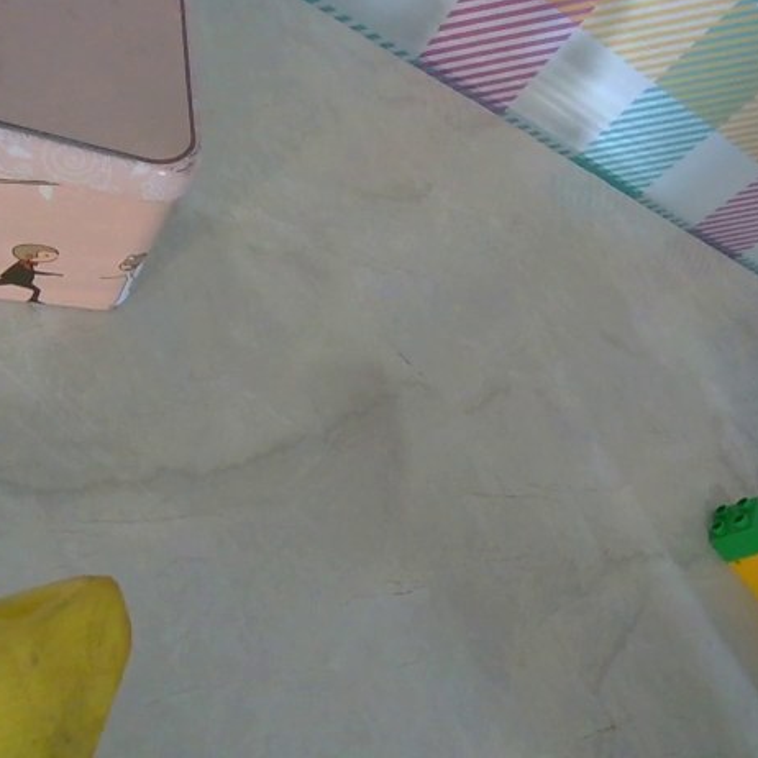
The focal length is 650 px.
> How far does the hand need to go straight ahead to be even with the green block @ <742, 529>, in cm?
24.8 cm
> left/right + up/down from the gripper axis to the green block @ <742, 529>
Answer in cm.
18.7 cm to the right; 19.5 cm down
